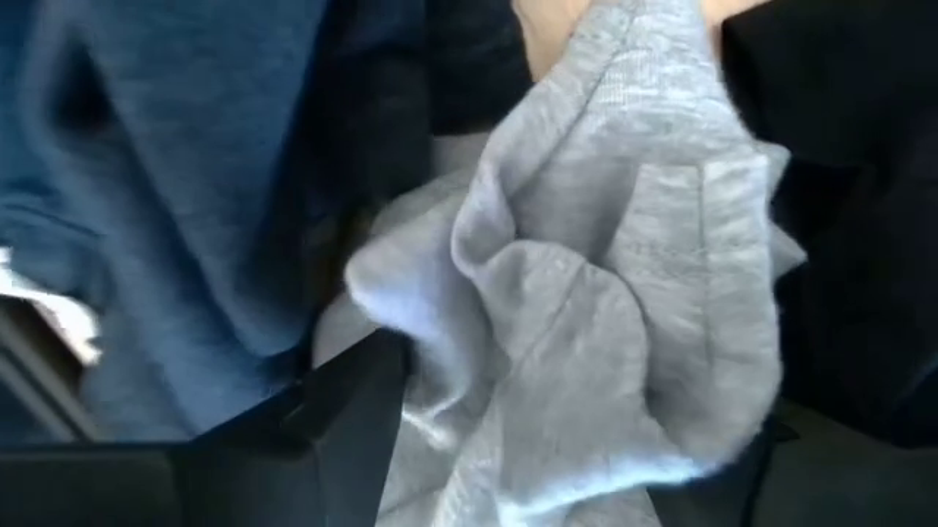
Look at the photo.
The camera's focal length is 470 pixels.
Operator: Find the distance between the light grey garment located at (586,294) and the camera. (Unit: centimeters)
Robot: 7.9 centimetres from the camera.
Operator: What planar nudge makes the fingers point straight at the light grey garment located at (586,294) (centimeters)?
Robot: Move the gripper 0.9 centimetres right and 2.3 centimetres up.
